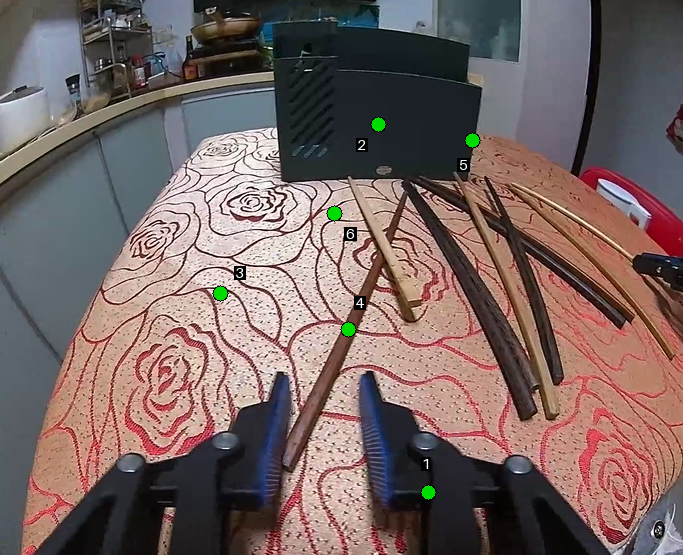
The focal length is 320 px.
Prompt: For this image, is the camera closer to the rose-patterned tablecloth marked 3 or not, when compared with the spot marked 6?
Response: yes

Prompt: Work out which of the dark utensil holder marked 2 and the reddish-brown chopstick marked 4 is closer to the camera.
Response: the reddish-brown chopstick

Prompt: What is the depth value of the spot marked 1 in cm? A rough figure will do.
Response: 6 cm

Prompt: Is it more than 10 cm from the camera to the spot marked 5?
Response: yes

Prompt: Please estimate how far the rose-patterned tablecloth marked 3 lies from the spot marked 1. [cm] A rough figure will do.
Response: 15 cm

